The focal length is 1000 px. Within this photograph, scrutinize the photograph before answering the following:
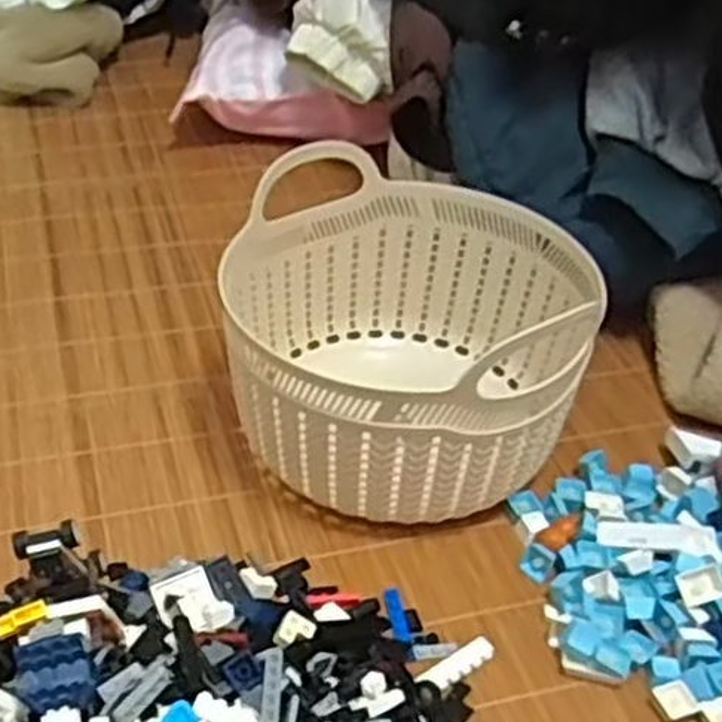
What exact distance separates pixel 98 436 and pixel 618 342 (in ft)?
1.319

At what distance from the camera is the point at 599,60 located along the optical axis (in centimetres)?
73.9

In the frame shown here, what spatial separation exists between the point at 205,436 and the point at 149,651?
0.198 meters

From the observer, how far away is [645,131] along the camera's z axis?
0.720 metres

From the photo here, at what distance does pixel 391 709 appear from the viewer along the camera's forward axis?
49.9 cm

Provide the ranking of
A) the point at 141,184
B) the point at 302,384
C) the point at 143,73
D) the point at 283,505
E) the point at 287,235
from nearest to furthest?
the point at 302,384 < the point at 283,505 < the point at 287,235 < the point at 141,184 < the point at 143,73

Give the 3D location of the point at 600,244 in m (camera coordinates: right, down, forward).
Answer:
(0.175, -0.085, 0.753)

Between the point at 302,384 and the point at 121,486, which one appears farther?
the point at 121,486

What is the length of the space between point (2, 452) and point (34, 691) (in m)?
0.232

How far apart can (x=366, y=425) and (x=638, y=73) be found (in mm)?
353

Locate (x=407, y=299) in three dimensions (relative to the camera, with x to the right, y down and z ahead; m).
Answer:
(0.034, -0.045, 0.748)

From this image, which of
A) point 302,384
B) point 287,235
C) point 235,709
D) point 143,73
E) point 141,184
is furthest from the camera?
point 143,73

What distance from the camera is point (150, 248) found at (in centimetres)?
84.2

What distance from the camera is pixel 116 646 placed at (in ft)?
1.624

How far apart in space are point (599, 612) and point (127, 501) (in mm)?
288

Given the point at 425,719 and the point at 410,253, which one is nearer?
the point at 425,719

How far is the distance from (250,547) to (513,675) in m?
0.168

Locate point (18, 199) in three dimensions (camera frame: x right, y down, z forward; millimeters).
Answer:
(-308, -145, 886)

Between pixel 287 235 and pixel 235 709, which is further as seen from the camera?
pixel 287 235

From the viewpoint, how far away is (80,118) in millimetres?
1006

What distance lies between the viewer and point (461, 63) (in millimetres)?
784

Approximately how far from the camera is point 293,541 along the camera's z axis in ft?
1.966

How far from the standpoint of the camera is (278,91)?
96.1 cm
